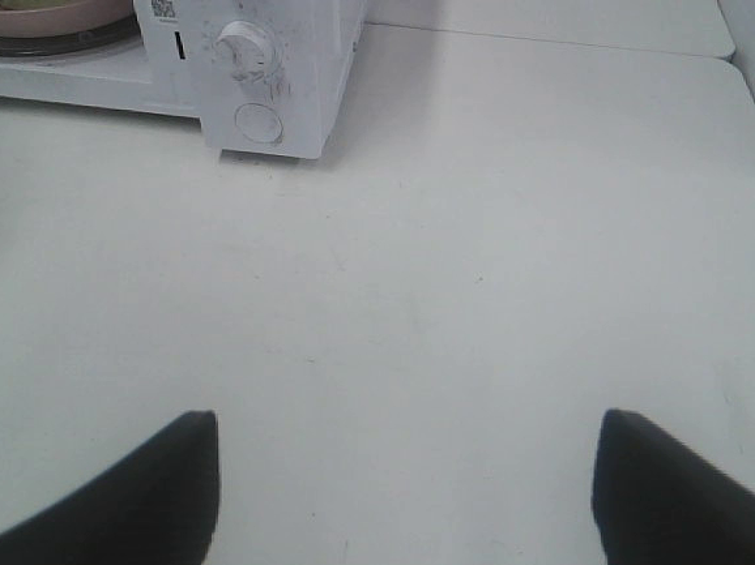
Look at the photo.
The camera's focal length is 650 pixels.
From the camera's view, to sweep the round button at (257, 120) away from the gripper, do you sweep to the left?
yes
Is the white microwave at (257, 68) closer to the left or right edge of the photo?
left
